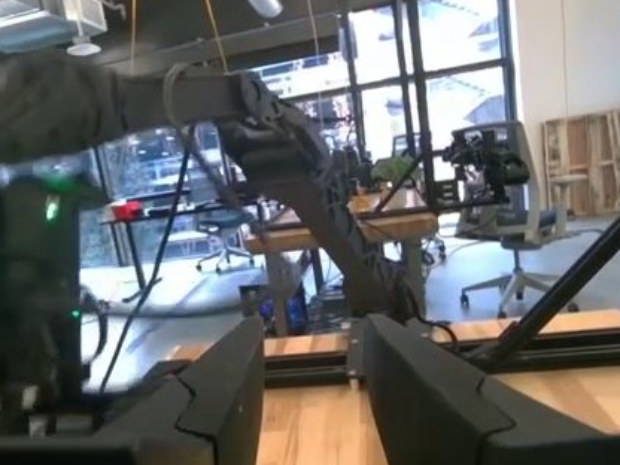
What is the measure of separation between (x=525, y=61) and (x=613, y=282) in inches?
81.35

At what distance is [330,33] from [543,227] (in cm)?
270.2

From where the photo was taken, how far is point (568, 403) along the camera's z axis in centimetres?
56.3

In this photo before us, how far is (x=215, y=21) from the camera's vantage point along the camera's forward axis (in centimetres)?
463.6

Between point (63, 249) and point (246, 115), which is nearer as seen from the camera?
point (63, 249)

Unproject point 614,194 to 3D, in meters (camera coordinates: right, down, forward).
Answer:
(2.612, -0.324, 4.332)

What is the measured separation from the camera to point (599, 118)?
4.227m

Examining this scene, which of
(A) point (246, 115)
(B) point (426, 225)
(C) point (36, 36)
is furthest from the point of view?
(C) point (36, 36)

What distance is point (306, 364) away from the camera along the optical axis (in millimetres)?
721

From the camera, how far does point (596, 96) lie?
13.745 ft

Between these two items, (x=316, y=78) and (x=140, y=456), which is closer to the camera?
(x=140, y=456)

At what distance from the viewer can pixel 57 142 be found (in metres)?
0.252

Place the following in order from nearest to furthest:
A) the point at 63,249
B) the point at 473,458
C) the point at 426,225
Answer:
the point at 473,458 < the point at 63,249 < the point at 426,225

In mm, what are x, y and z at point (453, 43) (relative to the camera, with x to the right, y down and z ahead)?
(1242, -1640, 4325)

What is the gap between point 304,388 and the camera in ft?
2.228

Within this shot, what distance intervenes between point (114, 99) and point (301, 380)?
1.660 ft

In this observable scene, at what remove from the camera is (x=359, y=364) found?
0.682m

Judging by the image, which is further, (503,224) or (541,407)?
(503,224)

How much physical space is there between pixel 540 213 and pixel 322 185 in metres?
2.501

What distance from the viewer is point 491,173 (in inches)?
78.21

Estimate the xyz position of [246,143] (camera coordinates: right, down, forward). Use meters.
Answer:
(-0.063, -0.087, 0.472)

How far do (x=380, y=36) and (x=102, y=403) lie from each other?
4.532 m

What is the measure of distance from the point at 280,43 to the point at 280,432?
445.7 centimetres
